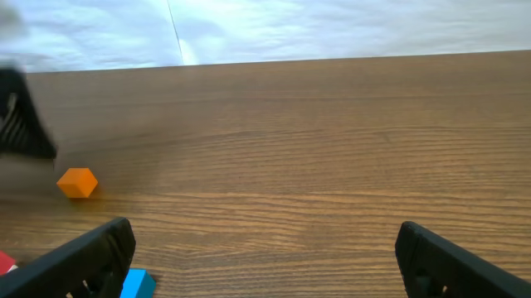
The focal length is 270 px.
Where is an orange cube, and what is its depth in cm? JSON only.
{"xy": [78, 182], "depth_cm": 32.1}
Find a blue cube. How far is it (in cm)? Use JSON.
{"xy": [135, 284], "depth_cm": 21.7}
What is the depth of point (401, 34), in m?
0.559
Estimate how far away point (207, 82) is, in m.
0.553
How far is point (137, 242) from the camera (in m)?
0.277
